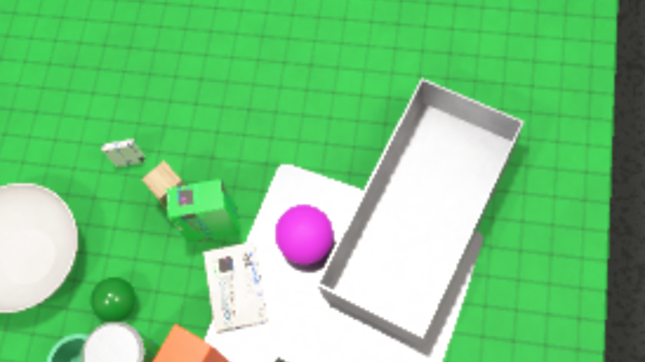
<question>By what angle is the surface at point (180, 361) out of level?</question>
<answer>0°</answer>
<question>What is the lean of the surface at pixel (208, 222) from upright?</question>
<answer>1°</answer>
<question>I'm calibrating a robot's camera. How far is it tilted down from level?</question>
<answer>71°</answer>
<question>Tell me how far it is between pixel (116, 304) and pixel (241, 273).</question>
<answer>5 inches</answer>
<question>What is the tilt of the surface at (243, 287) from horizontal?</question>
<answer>0°</answer>
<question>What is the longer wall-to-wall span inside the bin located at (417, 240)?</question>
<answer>9 inches</answer>
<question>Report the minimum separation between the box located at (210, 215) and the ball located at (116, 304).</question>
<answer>3 inches</answer>
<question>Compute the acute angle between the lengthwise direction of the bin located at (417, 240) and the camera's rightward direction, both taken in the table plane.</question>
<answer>63°</answer>
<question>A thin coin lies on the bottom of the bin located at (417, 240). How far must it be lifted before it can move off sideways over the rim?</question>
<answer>2 inches</answer>
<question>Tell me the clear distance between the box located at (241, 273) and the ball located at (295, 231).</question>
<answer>1 inch</answer>
